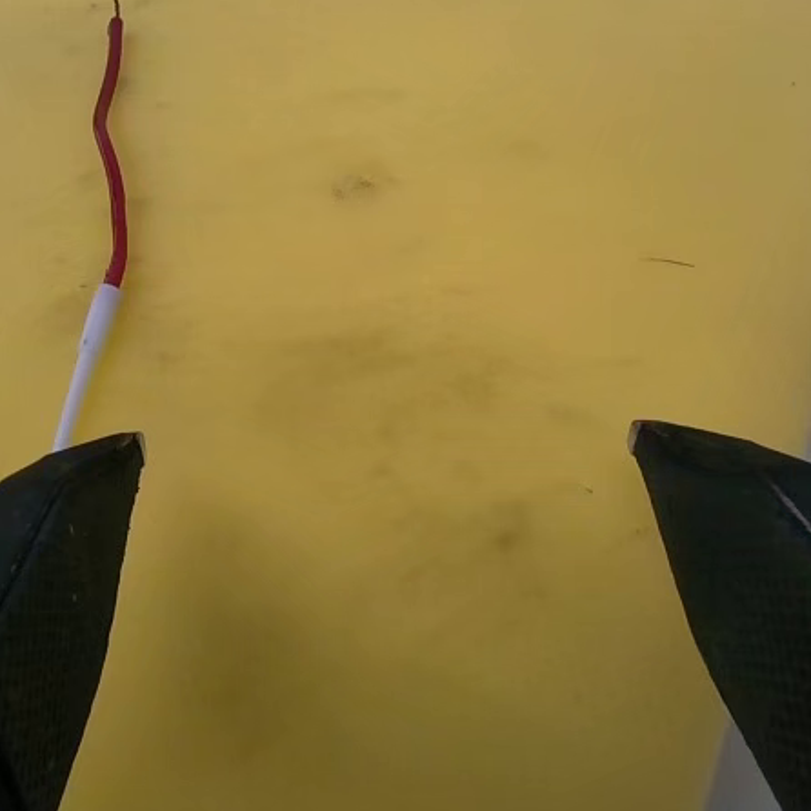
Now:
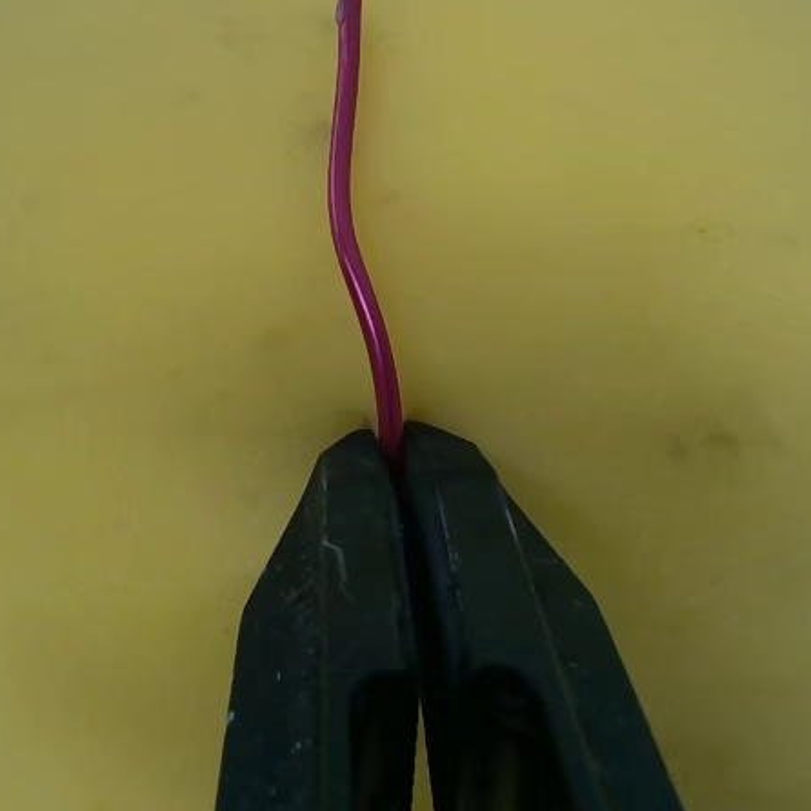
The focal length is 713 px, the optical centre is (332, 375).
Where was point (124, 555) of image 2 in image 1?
out of view
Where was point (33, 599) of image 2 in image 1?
out of view
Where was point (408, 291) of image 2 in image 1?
[187, 143]
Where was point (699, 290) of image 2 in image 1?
[367, 118]
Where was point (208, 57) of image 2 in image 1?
[67, 58]
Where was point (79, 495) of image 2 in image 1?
out of view
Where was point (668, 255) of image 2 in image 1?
[347, 105]
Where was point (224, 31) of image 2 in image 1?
[78, 45]
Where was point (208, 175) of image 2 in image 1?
[65, 110]
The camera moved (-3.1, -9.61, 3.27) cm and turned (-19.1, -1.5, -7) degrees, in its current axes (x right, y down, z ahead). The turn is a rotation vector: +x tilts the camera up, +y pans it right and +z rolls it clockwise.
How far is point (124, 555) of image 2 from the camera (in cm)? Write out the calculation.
Match in image 1: out of view, so can't triangulate
Depth ~ 10.3 cm
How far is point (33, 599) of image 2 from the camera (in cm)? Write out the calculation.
Match in image 1: out of view, so can't triangulate
Depth ~ 10.3 cm
